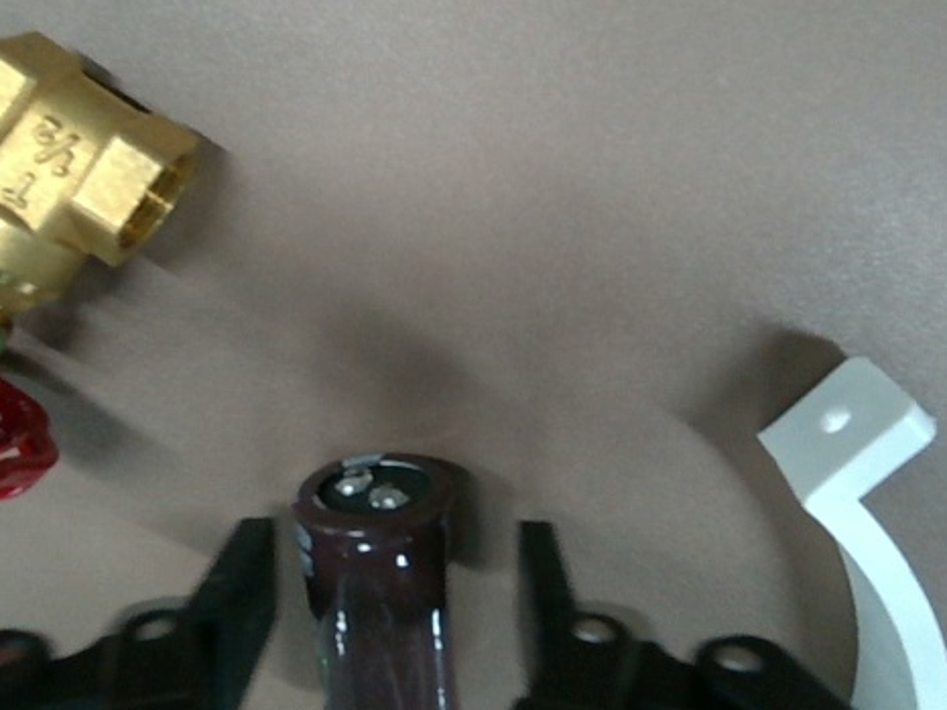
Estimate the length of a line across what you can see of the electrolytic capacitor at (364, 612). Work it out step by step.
True size ≈ 2.5 cm
Opposite edges: (314, 614), (448, 611)
Size in the image = √((448 − 314)² + (614 − 611)²) = 134 px
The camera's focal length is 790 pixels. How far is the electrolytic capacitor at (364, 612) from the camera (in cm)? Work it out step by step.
Depth = focal length × true size ÷ size in the image = 790 × 2.5 ÷ 134 = 14.7 cm
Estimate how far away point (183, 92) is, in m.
0.145
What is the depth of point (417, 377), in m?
0.157
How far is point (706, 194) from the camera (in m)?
0.147
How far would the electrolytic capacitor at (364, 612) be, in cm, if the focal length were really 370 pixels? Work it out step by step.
Depth = focal length × true size ÷ size in the image = 370 × 2.5 ÷ 134 = 6.9 cm
